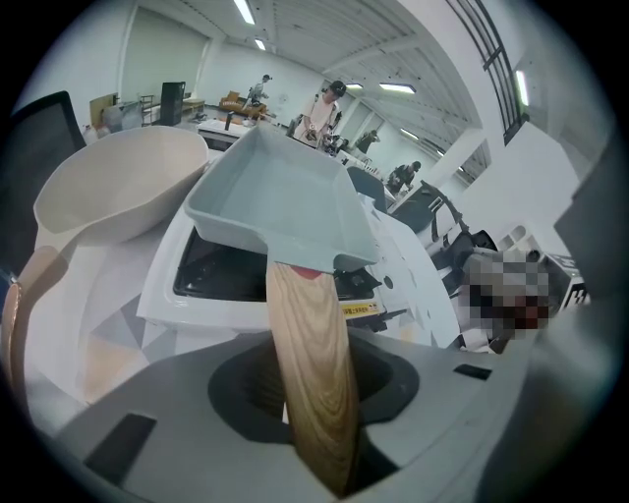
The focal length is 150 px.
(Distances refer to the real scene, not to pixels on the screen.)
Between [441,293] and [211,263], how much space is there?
2.468 ft

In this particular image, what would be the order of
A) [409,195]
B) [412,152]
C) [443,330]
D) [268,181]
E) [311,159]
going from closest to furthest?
[268,181] → [311,159] → [443,330] → [409,195] → [412,152]

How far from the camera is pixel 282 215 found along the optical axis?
168 millimetres

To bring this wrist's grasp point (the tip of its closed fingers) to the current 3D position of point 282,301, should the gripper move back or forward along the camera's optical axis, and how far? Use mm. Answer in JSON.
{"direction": "back", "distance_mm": 23}

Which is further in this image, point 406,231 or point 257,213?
point 406,231

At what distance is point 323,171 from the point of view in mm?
234

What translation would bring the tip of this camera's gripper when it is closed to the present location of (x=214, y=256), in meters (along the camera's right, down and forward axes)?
(-0.098, -0.048, 0.008)

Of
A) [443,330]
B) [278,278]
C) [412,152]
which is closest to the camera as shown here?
[278,278]

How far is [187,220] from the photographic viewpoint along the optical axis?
12.3cm

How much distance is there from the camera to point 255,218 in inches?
6.01

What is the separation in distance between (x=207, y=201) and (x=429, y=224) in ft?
7.122

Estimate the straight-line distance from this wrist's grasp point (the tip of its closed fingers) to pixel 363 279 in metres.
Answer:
0.097

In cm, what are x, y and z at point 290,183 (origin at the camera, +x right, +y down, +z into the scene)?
(-3.5, -9.8, 20.1)

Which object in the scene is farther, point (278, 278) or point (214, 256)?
point (214, 256)

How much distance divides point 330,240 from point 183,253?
0.497 ft

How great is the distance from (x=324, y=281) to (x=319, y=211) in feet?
0.388

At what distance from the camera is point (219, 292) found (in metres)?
0.106

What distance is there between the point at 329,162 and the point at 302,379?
275mm

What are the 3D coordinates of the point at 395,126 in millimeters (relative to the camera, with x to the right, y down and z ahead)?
(2875, -4445, 3940)

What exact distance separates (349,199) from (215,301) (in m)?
0.193

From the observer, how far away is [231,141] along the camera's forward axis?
117.9 centimetres

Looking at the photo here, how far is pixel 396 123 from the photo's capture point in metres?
3.849

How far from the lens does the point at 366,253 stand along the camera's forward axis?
152 mm

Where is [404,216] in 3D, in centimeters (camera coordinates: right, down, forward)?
(120.5, -46.3, 178.6)

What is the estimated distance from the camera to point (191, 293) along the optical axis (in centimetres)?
9.4

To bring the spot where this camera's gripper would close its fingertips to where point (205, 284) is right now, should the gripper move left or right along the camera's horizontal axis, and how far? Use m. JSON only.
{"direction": "left", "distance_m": 0.096}

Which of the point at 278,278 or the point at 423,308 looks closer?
the point at 278,278
